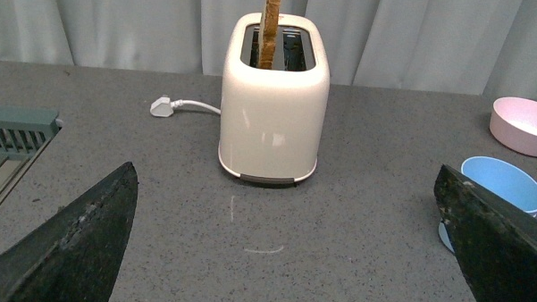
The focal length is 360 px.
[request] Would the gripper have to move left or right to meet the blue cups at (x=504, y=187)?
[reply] It's right for the blue cups at (x=504, y=187).
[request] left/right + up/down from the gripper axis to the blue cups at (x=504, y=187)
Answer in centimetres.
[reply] Shift 28.1 cm to the right and 21.1 cm down.
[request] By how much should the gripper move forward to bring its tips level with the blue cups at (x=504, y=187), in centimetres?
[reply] That'd be 22.7 cm.
